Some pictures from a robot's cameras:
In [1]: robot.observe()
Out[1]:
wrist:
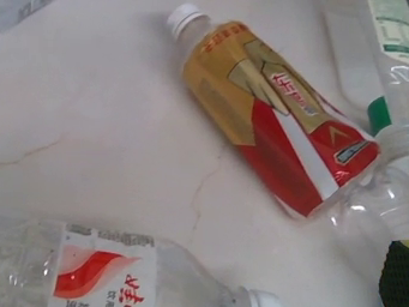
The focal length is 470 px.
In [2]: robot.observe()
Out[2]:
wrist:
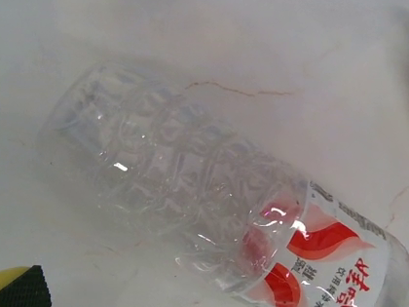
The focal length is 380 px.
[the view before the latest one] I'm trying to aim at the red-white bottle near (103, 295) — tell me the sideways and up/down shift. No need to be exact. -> Left by 18 mm; down by 100 mm.
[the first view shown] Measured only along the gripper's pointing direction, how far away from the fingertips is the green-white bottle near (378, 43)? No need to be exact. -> ~287 mm.
